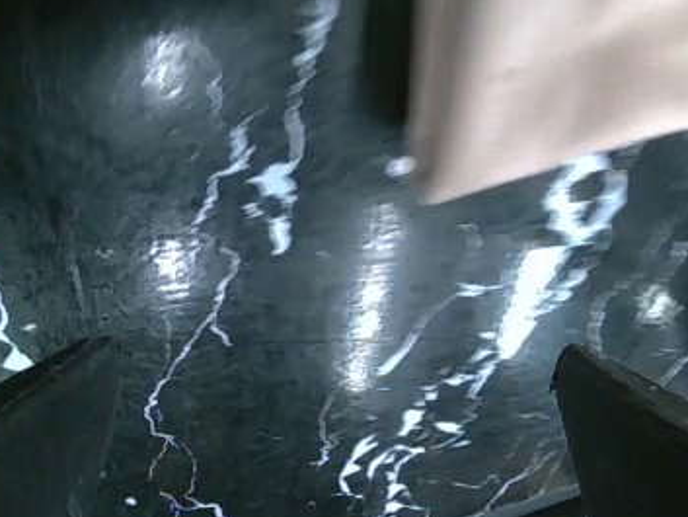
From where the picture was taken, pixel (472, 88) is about 15 cm away.
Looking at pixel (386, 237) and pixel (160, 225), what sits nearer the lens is pixel (160, 225).
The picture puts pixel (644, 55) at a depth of 16 cm.
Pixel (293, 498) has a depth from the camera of 26 cm.
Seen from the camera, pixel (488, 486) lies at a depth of 32 cm.
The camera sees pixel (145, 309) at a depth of 18 cm.
